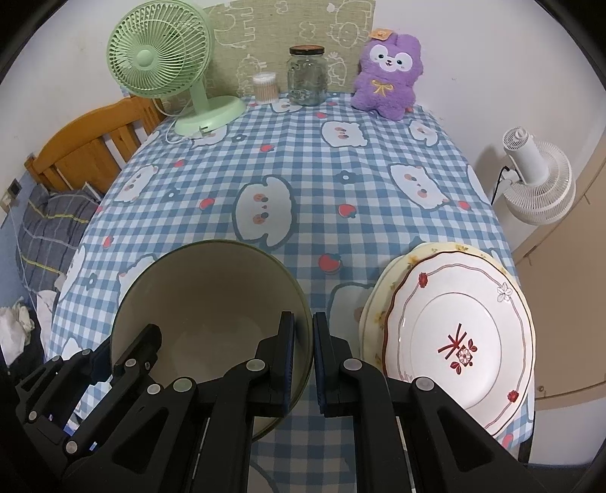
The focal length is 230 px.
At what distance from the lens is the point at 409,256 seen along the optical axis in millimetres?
202

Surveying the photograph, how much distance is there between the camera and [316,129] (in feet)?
1.25

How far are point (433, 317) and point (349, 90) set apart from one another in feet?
1.82

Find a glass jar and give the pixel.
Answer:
(308, 76)

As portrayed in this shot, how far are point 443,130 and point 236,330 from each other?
1.845 feet

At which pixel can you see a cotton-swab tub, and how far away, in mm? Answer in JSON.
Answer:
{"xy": [265, 87], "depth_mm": 406}

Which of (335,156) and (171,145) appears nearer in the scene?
(335,156)

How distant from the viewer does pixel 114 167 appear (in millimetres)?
623

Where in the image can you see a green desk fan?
[167,57]

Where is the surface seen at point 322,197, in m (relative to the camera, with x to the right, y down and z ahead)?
(0.028, -0.081, 0.292)

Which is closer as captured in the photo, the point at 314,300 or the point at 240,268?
the point at 240,268

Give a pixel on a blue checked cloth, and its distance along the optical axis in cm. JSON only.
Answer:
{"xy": [303, 159], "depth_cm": 33.3}

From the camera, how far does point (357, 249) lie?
251 millimetres

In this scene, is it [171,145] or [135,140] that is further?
[135,140]

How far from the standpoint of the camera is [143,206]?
0.30 meters

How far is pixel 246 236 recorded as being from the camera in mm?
265

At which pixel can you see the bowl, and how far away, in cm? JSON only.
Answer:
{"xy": [212, 300], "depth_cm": 16.0}

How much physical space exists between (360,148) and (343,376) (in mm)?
364

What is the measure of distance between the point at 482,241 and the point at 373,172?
0.619 ft

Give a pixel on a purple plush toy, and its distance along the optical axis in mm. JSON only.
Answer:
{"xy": [388, 76], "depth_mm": 335}

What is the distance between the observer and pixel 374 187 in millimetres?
298

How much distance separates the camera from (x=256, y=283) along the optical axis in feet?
0.49

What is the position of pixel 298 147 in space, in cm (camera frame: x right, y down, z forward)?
(-0.4, -18.4, 35.0)
